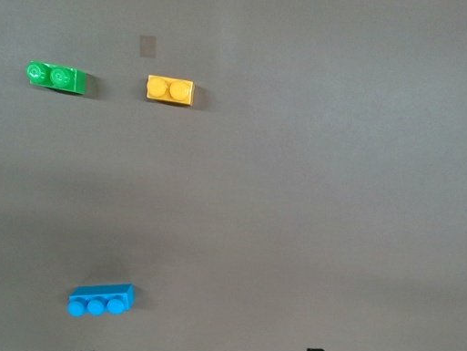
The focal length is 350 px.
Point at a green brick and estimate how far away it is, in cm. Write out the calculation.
Location: (55, 77)
Edges: (54, 90), (59, 65)
Size in the image = √((59 - 54)² + (90 - 65)²) = 25 px
Actual size ≈ 3.4 cm
Distance = focal length × actual size / size in the image = 350 × 3.4 / 25 = 47.6 cm
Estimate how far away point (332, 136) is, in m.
0.56
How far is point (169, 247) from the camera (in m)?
0.60
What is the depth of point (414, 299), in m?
0.64
